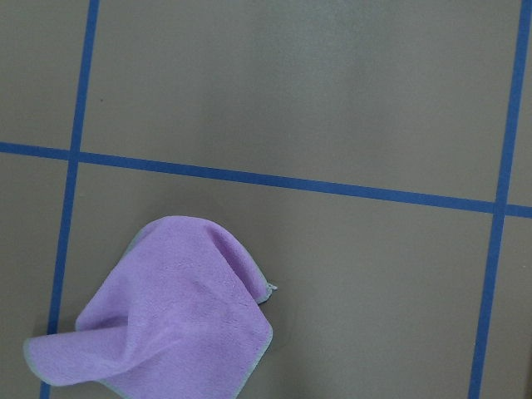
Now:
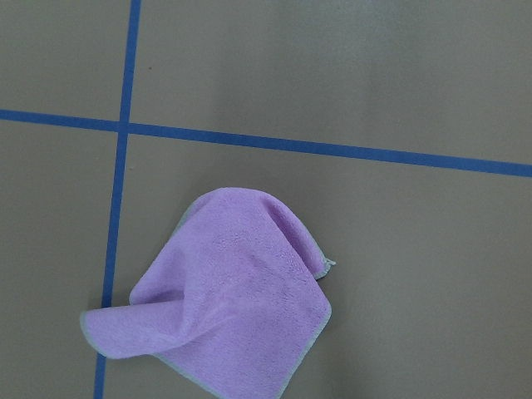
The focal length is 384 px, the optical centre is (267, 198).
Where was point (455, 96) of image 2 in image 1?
[384, 134]
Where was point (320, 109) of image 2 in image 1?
[263, 143]
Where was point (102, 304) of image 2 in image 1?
[48, 331]
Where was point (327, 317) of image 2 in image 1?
[269, 339]
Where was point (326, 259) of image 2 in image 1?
[268, 284]
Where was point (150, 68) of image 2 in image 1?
[101, 100]
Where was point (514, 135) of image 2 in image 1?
[436, 170]
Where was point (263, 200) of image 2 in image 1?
[208, 228]
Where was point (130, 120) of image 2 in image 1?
[81, 150]
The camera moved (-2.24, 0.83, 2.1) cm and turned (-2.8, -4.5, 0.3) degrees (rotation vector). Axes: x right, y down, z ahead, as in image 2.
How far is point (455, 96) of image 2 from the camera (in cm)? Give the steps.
In image 1: (384, 134)
Lens distortion: small
Corrected for the turn = (384, 134) rotated by (2.8, 4.5, -0.3) degrees = (419, 112)
Shift in x = 419 - 455 = -36 px
Pixels from centre = 419 - 267 = 152 px
Depth = (focal length * move right - pixels from centre * move ahead) / shift = (384 * (-2.24) - 152 * 2.1) / (-36) = (-860.16 - 319.2) / (-36) = -1179.36 / (-36) = 32.8 cm
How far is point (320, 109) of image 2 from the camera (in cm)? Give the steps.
In image 1: (263, 143)
Lens distortion: small
Corrected for the turn = (263, 143) rotated by (2.8, 4.5, -0.3) degrees = (293, 123)
Shift in x = 293 - 320 = -27 px
Pixels from centre = 293 - 267 = 26 px
Depth = (focal length * move right - pixels from centre * move ahead) / shift = (384 * (-2.24) - 26 * 2.1) / (-27) = (-860.16 - 54.6) / (-27) = -914.76 / (-27) = 33.9 cm
